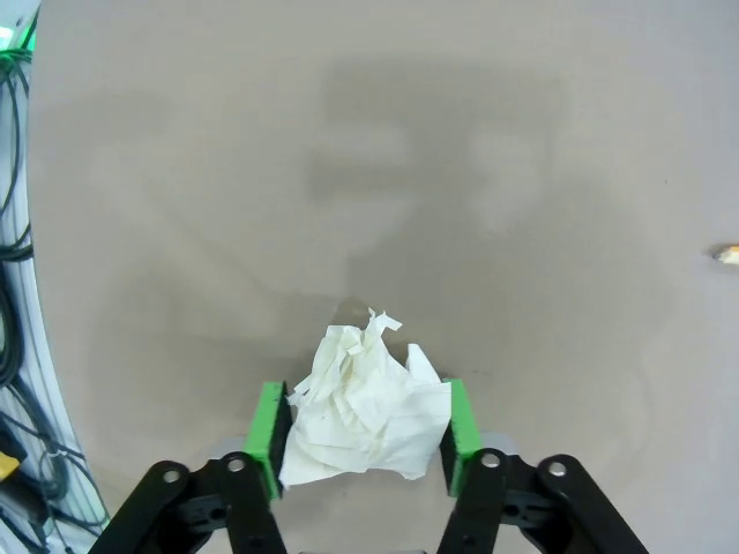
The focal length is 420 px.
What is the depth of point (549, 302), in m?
0.14
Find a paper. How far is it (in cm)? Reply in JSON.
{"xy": [373, 412], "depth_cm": 12.1}
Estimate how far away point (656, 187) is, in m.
0.12
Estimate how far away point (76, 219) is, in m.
0.15
